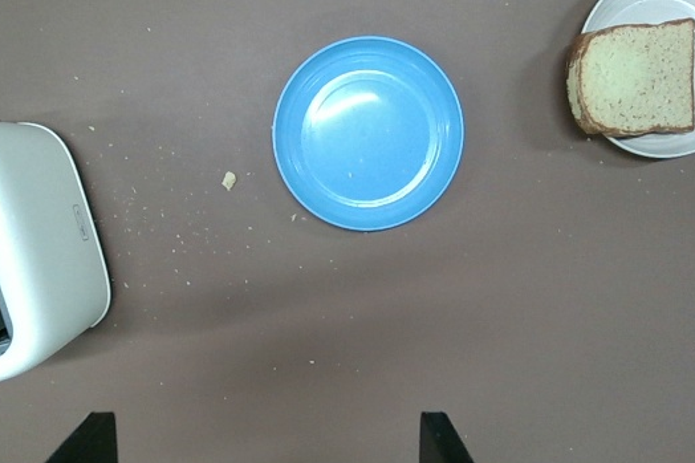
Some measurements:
The camera is separated from the blue plate by 544 millimetres.
In reality, the blue plate is 197 millimetres wide.
The actual distance between the blue plate at x=368, y=130 and the bread slice at x=630, y=70 is close to 268 millimetres.
